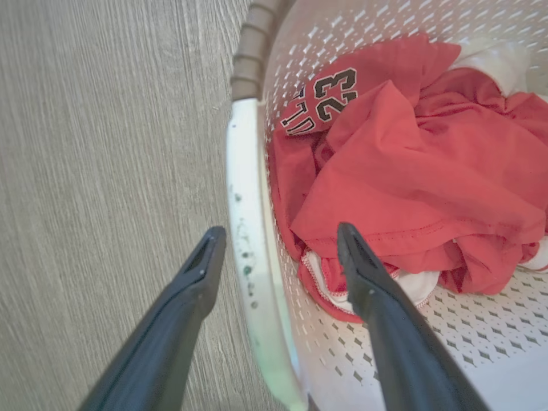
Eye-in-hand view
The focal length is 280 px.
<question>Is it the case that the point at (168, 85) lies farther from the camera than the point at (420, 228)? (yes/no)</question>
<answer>Yes.</answer>
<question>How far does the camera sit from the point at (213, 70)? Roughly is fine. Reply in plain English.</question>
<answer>About 237 mm from the camera.</answer>
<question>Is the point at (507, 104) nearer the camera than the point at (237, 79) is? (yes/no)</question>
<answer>No.</answer>
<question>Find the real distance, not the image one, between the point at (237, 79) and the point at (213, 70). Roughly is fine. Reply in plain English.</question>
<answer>The distance is about 174 mm.</answer>
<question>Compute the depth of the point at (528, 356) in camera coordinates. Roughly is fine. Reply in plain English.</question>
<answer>About 158 mm from the camera.</answer>
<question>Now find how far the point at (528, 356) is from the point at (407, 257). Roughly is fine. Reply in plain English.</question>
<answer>Somewhere around 93 mm.</answer>
